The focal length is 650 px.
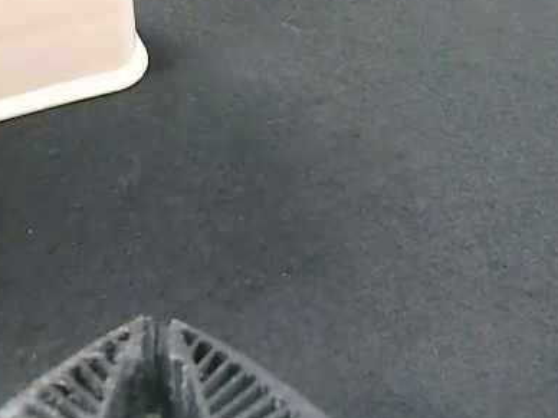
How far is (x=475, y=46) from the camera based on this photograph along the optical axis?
1.080 feet

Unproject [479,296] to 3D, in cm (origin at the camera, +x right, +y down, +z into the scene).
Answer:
(7.0, 3.1, 24.0)

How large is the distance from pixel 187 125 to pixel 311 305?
0.324ft

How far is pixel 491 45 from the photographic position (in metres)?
0.33

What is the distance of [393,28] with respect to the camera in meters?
0.33

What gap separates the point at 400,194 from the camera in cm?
26.7

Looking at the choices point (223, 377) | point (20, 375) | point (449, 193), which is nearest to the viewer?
point (223, 377)

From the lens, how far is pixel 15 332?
0.21 m

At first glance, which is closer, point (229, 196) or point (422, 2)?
point (229, 196)

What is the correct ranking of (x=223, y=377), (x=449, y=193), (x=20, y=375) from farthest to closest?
1. (x=449, y=193)
2. (x=20, y=375)
3. (x=223, y=377)

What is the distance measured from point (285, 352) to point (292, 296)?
0.02m

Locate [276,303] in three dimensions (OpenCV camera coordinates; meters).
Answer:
(-0.001, 0.034, 0.231)

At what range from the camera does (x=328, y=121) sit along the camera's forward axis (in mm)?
289

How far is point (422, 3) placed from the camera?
0.35 metres

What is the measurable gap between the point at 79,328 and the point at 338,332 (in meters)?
0.09

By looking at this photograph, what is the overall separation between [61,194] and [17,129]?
42 millimetres

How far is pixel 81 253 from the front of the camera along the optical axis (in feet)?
0.77

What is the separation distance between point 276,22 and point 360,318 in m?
0.17

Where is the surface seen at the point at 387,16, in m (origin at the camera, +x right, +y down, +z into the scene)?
(0.053, -0.096, 0.337)

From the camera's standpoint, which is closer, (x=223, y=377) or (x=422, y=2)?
(x=223, y=377)

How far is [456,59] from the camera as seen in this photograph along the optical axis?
1.057 ft

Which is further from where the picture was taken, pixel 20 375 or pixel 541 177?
pixel 541 177

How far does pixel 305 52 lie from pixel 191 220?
113mm
